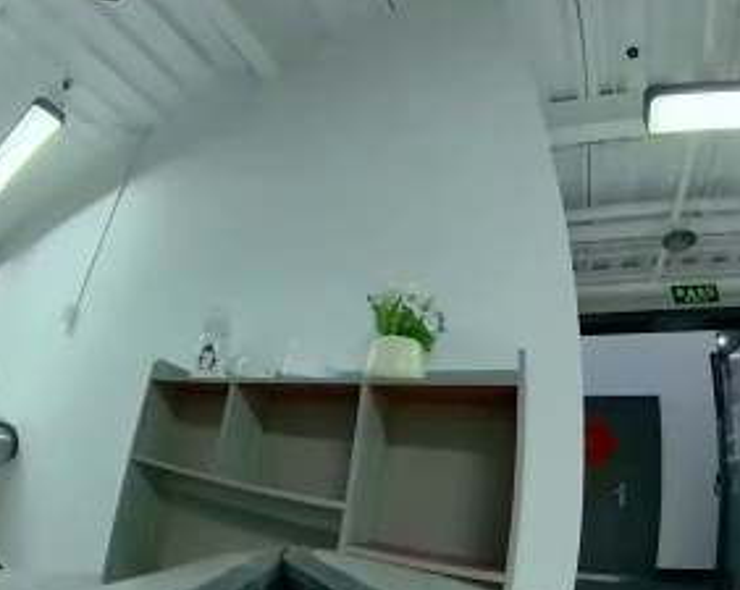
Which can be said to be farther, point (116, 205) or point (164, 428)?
point (116, 205)

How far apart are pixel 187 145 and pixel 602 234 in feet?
7.82

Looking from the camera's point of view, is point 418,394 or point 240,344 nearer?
point 418,394

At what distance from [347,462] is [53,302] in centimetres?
180.3

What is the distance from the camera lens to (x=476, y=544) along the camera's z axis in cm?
57.4

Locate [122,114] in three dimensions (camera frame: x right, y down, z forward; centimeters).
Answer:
(-134.5, -108.1, 189.1)

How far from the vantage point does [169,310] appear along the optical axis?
1153 mm

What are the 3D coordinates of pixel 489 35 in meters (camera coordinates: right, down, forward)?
(0.415, -0.850, 1.221)

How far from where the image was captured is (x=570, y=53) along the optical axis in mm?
1662

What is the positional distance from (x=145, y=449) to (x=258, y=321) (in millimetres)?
444

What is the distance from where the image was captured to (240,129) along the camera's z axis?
4.985 ft

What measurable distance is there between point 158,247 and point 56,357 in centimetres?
71.9

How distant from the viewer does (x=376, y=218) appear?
99.4 cm

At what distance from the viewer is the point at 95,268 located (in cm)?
152.7

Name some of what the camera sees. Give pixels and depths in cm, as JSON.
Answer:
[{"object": "small plant", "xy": [402, 329], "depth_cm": 69.3}]

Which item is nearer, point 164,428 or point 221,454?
point 221,454

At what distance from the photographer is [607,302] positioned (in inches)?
120.03

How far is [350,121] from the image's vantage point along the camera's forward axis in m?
1.24
